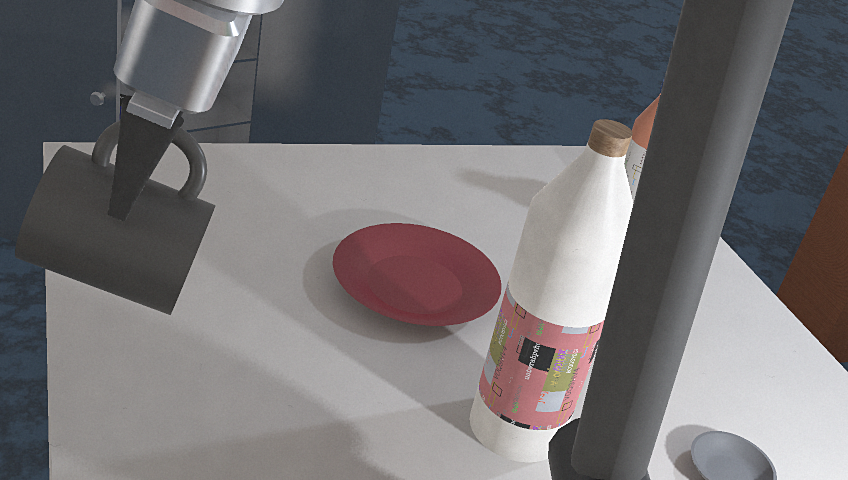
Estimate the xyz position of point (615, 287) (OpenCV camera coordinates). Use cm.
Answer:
(11.6, 2.9, 59.2)

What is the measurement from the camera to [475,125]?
3.151m

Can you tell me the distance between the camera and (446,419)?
0.892 m

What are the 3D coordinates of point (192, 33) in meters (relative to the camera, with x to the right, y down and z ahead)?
(-0.105, -0.094, 0.444)

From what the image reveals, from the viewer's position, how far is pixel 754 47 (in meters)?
0.482

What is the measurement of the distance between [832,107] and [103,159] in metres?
3.808

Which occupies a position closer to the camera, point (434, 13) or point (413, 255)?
point (413, 255)

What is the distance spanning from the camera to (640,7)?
14.681ft

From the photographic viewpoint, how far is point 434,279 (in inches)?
41.89

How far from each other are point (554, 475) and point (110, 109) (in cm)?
152.1

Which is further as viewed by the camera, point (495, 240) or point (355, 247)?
point (495, 240)

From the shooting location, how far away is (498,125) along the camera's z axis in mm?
3182

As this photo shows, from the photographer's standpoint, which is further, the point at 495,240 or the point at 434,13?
the point at 434,13

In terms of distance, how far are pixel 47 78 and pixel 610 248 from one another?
5.100ft

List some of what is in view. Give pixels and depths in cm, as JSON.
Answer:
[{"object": "bottle", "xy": [555, 300], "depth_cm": 76.9}]

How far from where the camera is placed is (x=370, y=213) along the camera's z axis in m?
1.159

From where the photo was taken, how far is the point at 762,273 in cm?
271.3

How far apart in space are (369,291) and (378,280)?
0.086ft
